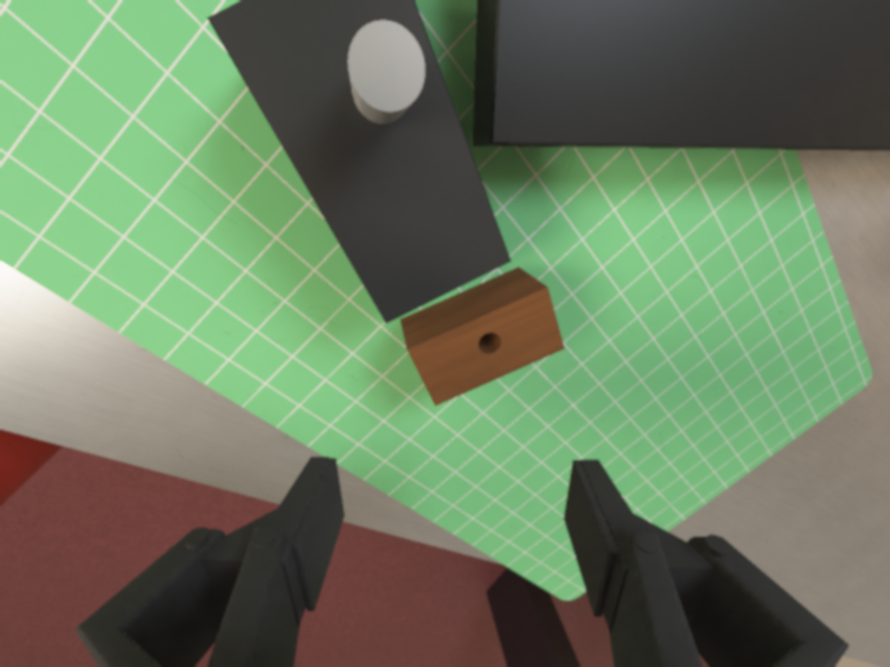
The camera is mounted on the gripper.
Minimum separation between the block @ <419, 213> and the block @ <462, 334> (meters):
0.018 m
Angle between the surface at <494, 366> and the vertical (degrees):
90°
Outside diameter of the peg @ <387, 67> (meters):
0.015 m
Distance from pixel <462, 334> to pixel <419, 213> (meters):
0.051 m
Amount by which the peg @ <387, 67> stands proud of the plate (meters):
0.031 m
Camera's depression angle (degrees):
63°
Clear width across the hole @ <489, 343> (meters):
0.010 m
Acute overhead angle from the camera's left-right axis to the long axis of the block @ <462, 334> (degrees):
21°
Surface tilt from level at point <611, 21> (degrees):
0°
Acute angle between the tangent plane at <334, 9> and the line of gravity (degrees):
90°
